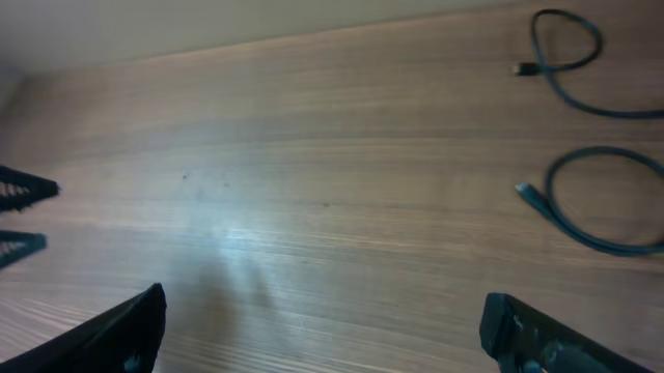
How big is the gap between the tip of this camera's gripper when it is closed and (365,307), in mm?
281

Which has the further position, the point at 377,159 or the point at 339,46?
the point at 339,46

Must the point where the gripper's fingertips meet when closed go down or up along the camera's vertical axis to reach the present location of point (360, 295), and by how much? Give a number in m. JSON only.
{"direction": "down", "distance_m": 0.084}

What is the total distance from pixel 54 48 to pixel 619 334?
1.066 m

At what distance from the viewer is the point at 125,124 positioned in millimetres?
630

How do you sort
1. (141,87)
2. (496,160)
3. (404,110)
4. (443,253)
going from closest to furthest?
(443,253), (496,160), (404,110), (141,87)

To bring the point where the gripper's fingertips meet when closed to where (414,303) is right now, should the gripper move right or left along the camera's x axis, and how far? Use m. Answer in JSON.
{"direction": "right", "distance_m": 0.088}

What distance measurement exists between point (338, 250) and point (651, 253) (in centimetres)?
29.7

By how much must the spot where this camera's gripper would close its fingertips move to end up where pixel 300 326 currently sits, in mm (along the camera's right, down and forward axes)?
(-31, 119, 272)

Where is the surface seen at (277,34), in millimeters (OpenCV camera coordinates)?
(-94, -278, 616)

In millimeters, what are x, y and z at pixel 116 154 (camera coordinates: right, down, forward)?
(-377, -55, 594)

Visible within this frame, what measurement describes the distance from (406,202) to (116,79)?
67.8 centimetres

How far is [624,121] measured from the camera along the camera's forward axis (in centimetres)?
36.7

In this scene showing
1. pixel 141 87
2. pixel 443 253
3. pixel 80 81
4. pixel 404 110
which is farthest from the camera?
pixel 80 81

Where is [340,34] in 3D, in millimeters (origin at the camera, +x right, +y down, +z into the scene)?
(21, -257, 570)

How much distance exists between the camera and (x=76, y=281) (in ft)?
1.594

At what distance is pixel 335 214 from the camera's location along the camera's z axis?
0.416 metres

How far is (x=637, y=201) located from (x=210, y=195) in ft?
1.652

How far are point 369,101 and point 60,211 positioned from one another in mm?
549

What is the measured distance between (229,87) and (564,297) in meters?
0.557

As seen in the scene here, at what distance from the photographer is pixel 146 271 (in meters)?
0.458

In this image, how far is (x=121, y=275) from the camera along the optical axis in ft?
1.537

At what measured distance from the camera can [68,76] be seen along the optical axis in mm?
784

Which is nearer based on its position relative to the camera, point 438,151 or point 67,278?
point 438,151

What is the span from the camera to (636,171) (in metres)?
0.341

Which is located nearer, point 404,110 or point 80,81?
point 404,110

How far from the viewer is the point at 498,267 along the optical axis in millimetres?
337
